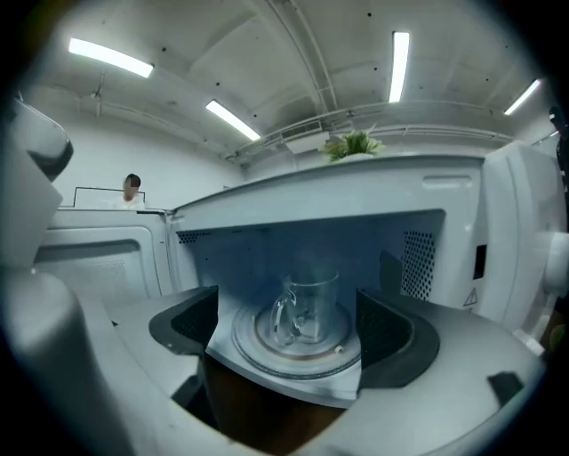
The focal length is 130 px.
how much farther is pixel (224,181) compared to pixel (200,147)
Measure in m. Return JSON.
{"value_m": 0.73}
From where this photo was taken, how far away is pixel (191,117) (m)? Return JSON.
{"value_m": 1.98}
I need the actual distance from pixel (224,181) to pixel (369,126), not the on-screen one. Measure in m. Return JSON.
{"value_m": 4.03}
